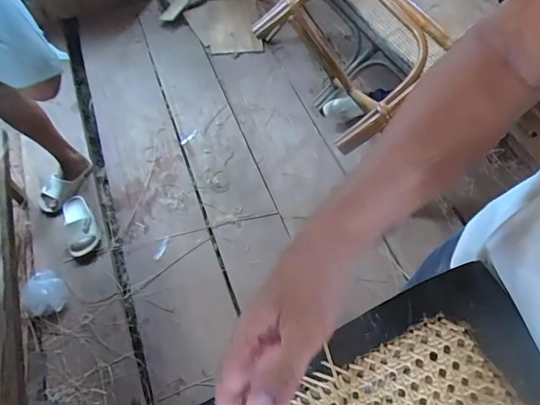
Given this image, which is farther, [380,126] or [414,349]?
[380,126]

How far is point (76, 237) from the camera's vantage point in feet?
4.27

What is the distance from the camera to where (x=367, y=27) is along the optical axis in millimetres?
1496

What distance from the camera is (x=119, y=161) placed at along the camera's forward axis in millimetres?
1547

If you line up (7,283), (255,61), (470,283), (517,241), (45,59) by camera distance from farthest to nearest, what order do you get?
1. (255,61)
2. (7,283)
3. (45,59)
4. (470,283)
5. (517,241)

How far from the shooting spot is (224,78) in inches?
68.12

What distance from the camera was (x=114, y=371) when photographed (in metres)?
1.11

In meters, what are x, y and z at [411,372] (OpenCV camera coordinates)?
(0.117, 0.141, 0.322)

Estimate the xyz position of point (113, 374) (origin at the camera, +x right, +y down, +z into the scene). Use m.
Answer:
(-0.447, 0.492, 1.108)

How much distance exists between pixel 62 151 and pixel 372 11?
4.189 feet

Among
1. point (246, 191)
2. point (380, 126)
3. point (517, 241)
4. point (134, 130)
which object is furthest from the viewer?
point (134, 130)

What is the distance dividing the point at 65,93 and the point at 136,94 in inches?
10.91

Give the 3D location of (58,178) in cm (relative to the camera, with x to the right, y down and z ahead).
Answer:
(-76.5, -8.8, 141.5)

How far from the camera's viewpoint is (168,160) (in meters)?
1.50

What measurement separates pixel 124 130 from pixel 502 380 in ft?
5.14

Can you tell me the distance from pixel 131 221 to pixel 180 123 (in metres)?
0.48

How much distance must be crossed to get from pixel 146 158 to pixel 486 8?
4.432 ft

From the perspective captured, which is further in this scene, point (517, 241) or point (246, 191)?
point (246, 191)

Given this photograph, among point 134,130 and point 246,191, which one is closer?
point 246,191

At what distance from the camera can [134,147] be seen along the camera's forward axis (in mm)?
1541

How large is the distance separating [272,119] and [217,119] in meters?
0.23

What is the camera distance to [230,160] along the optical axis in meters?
1.51

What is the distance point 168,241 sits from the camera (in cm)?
133.5
